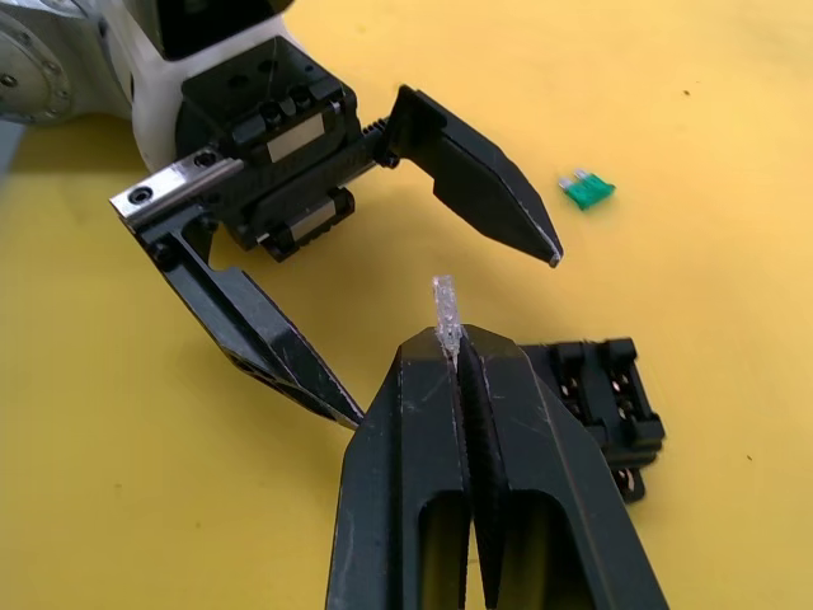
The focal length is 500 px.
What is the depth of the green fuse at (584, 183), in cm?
22.2
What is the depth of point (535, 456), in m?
0.062
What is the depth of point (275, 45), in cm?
15.2
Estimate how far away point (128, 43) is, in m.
0.149
